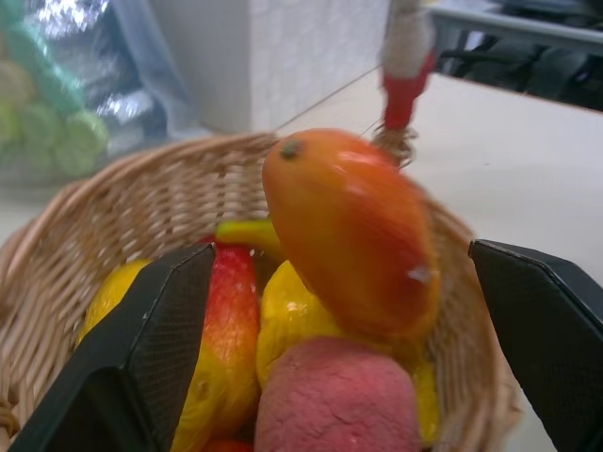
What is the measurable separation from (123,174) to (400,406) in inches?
5.97

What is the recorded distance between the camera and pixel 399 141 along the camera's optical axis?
19.2 cm

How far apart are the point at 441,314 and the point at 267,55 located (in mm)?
312

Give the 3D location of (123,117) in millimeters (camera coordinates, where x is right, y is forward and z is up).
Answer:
(-153, 319, 95)

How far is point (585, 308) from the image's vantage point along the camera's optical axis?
0.206ft

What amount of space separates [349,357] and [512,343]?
5.8cm

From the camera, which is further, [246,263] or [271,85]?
[271,85]

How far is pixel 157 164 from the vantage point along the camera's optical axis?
18.9cm

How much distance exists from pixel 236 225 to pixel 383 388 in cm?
13.7

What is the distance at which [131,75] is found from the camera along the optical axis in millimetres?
312

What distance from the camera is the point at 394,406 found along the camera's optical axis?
0.114 metres

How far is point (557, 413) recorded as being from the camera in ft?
0.222

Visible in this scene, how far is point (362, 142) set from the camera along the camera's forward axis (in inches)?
4.98

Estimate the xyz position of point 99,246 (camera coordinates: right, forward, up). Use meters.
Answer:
(-0.097, 0.178, -0.009)

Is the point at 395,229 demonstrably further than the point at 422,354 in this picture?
No

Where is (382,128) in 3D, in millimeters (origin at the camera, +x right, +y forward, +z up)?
(43, 194, 52)

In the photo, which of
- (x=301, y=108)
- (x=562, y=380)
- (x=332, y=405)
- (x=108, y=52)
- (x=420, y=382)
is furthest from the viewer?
(x=301, y=108)

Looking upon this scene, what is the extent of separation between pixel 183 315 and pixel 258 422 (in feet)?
0.242

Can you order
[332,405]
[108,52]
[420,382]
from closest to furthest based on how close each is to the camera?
[332,405]
[420,382]
[108,52]

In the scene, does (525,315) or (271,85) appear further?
(271,85)

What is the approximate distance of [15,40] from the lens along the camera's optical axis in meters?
0.293

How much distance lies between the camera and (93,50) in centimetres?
29.0

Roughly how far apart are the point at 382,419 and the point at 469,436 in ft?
0.093
